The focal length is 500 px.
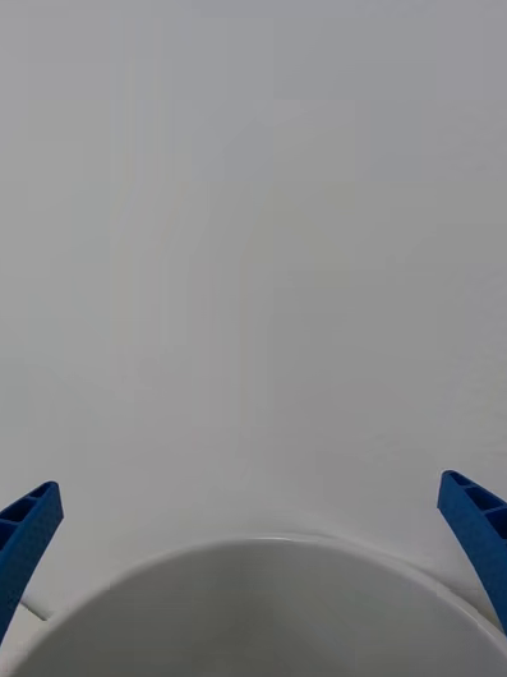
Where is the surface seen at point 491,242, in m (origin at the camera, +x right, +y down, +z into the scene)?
(0.077, -0.031, 0.162)

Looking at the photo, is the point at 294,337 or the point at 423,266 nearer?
the point at 423,266

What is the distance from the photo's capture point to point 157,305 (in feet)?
0.83

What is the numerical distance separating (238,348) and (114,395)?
0.337 feet

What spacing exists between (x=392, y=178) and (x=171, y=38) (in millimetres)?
110

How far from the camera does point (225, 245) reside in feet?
0.72

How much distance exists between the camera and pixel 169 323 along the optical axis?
0.25 m

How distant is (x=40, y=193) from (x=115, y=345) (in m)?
0.09

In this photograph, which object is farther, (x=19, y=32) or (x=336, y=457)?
(x=19, y=32)

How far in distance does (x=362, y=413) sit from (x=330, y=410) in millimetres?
15

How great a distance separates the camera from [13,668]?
0.19 metres

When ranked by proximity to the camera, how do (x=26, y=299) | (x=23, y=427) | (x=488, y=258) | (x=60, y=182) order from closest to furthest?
(x=488, y=258) < (x=60, y=182) < (x=26, y=299) < (x=23, y=427)

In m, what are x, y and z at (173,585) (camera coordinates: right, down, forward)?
(-0.039, 0.120, 0.239)

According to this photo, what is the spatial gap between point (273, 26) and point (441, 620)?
235mm

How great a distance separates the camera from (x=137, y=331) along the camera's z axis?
268 millimetres

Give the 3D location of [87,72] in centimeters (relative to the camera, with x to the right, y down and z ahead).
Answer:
(-7.7, -12.4, 23.3)

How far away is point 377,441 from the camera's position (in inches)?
8.16

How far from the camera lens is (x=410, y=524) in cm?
21.0

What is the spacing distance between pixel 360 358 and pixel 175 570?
0.14 meters

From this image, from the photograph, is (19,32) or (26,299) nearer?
(19,32)

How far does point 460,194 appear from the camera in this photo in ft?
0.53

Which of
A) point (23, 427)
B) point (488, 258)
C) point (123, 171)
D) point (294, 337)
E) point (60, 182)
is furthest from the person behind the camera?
point (23, 427)

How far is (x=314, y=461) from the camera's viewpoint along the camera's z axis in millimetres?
228
